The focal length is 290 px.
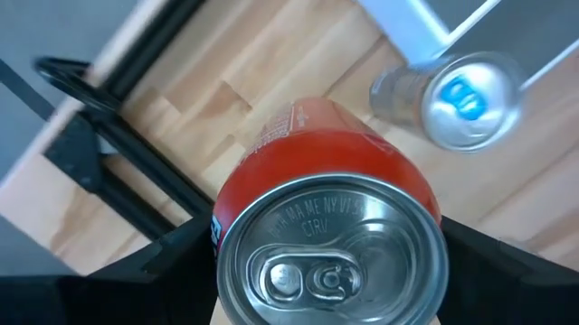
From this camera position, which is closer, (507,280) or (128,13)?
(507,280)

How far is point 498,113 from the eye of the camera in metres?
0.154

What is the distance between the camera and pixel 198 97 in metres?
0.287

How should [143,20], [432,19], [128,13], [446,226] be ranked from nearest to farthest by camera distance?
1. [446,226]
2. [432,19]
3. [143,20]
4. [128,13]

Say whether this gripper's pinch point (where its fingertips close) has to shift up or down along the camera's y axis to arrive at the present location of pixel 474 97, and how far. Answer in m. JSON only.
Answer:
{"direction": "up", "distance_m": 0.054}

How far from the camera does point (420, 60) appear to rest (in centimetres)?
24.7

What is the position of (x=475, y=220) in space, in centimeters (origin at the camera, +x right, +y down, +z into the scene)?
(19.6, 5.9, 31.1)

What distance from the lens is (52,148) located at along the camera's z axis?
28.2cm

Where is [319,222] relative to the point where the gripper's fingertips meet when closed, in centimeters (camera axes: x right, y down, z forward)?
(-0.3, -0.5, -3.7)

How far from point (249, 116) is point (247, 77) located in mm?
38

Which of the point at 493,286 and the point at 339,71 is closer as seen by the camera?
the point at 493,286

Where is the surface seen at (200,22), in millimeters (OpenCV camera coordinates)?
(-85, -133, 269)

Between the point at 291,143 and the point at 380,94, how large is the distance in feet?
0.596

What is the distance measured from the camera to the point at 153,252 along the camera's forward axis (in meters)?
0.068

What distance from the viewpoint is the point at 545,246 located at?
12.41 inches

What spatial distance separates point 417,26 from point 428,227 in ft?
0.616

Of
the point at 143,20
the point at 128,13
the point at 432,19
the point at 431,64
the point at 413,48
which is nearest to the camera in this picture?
the point at 431,64

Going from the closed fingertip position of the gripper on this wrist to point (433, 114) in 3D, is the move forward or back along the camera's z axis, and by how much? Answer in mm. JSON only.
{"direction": "forward", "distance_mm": 45}

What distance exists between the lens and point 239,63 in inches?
10.94

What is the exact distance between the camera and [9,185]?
1.047ft

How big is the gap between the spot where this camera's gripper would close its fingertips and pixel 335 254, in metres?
0.038

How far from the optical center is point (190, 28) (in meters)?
0.271

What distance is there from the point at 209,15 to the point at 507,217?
14.30 inches

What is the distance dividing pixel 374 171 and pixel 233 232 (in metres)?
0.037

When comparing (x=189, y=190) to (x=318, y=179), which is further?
(x=189, y=190)

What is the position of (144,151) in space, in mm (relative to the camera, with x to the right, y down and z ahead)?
(-145, -14, 287)

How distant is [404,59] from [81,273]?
1.406 feet
